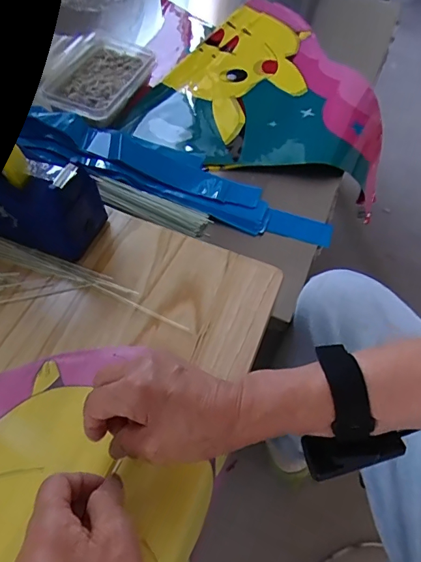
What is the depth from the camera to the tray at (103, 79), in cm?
66.4
